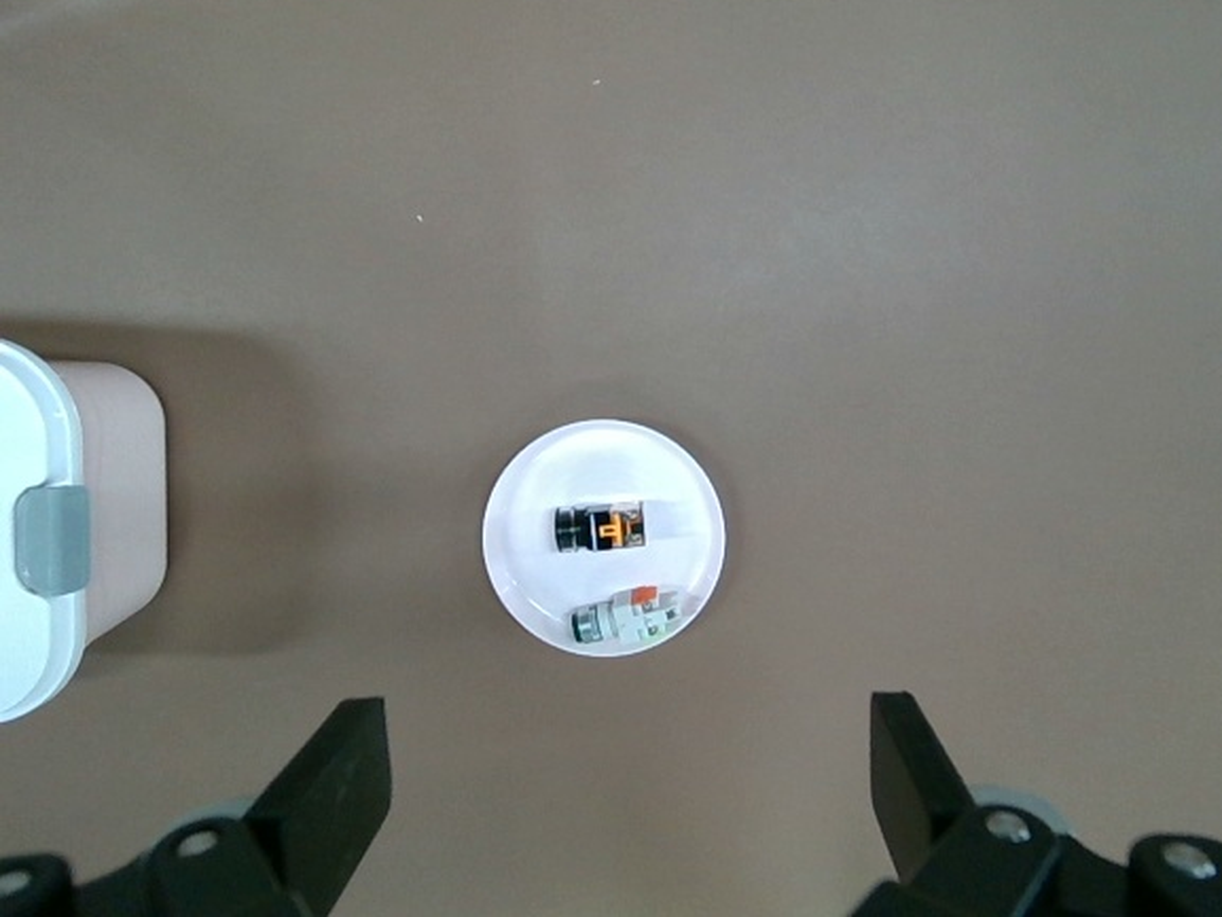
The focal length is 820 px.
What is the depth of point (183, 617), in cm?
64.1
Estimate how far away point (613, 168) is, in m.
0.61
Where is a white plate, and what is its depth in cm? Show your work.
Location: (600, 460)
Endpoints: (483, 537), (723, 537)
Apparent size = 723 - 483 = 240 px
Physical size ≈ 18.2 cm
Distance from the camera = focal length × physical size / apparent size = 820 × 18.2 / 240 = 62.2 cm
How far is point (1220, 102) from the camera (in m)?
0.61
